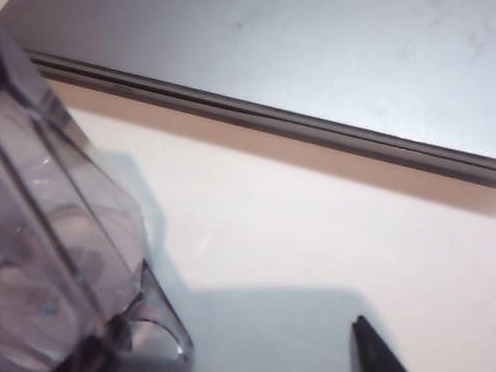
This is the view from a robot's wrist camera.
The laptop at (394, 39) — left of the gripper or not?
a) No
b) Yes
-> a
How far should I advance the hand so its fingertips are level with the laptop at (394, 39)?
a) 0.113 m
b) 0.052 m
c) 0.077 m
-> a
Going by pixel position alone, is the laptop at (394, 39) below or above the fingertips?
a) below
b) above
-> b
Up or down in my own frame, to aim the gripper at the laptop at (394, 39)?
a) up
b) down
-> a
